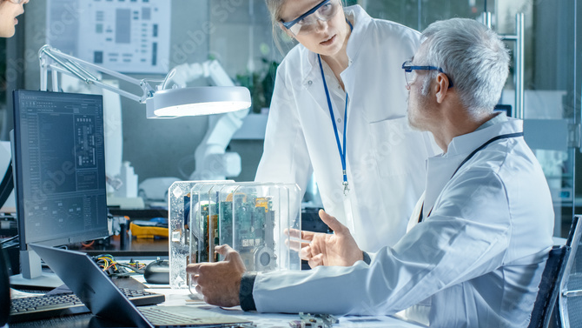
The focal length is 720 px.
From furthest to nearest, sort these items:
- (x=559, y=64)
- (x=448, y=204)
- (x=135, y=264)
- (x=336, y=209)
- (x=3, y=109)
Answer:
(x=3, y=109) → (x=559, y=64) → (x=336, y=209) → (x=135, y=264) → (x=448, y=204)

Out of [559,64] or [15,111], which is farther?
[559,64]

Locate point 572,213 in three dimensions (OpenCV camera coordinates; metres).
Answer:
(1.54, 0.27, 4.05)

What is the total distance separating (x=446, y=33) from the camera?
5.46 feet

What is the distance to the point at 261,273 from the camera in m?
1.51

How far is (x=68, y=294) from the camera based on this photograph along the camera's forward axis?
5.31 feet

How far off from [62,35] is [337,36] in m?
2.47

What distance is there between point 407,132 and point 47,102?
110 cm

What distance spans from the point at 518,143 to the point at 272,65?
331 cm

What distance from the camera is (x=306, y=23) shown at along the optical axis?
213 cm

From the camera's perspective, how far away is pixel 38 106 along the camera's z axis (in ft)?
5.62

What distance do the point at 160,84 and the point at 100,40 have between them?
2.53 meters

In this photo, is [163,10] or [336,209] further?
[163,10]

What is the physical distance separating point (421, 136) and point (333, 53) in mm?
374

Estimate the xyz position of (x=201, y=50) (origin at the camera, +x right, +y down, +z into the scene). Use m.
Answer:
(-0.53, -0.68, 4.31)

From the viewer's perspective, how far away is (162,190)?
12.6 feet

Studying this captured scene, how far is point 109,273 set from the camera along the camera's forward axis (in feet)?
6.28

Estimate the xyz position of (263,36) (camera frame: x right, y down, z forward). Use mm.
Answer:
(-288, -1339, 7560)

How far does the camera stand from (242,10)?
7590mm

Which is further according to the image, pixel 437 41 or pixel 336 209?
pixel 336 209

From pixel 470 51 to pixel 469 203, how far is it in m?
0.38

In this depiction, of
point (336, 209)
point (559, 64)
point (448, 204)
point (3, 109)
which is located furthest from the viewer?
point (3, 109)

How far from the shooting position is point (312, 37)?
2179mm
